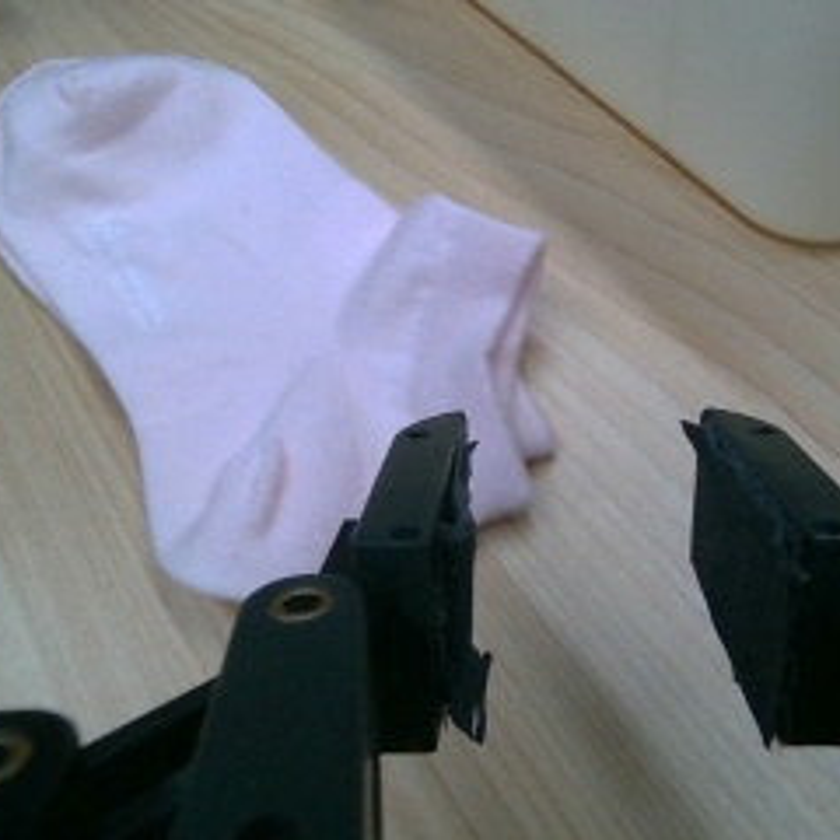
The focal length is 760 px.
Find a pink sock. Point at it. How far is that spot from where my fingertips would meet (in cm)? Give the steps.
Where the fingertips would meet: pixel (580, 464), depth ≈ 11.2 cm
Pink sock: pixel (292, 320), depth ≈ 17.7 cm
Ahead = object depth - fingertip depth = 17.7 - 11.2 = 6.5 cm
Right of the fingertips ≈ -6.2 cm
Down from the fingertips ≈ -3.0 cm
Distance = √(ahead² + right² + down²) = √(6.5² + (-6.2)² + (-3.0)²) = 9.5 cm
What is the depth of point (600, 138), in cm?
21.6
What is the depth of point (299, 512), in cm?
15.2
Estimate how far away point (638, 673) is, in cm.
13.4
